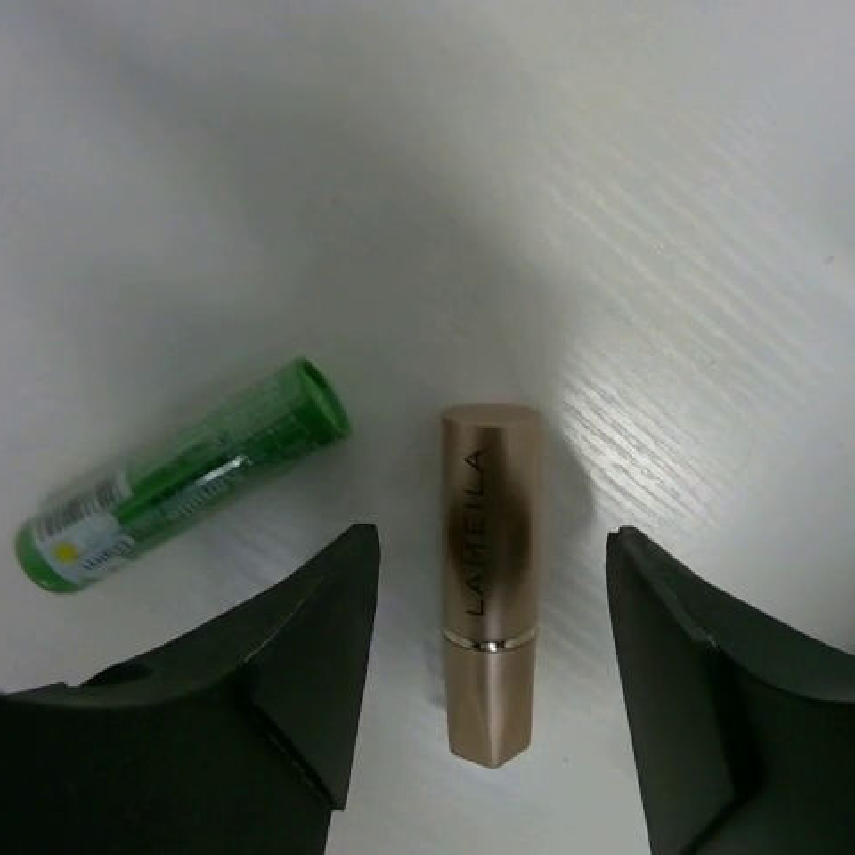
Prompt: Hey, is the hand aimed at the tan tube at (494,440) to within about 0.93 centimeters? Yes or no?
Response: No

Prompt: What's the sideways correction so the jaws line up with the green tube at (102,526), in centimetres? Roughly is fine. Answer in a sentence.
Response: Lining my fingers up with the green tube at (102,526) takes a sideways move of 7 centimeters left.

